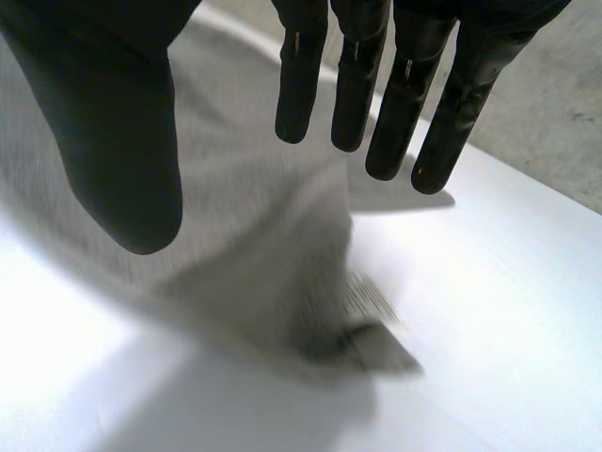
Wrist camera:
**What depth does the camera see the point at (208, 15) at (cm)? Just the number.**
70.4

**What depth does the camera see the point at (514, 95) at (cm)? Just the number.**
57.0

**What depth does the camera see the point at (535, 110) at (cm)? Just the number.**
56.5

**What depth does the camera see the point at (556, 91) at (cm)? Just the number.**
54.4

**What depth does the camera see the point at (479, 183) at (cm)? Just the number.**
50.5

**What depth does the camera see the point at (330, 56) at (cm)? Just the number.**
68.4

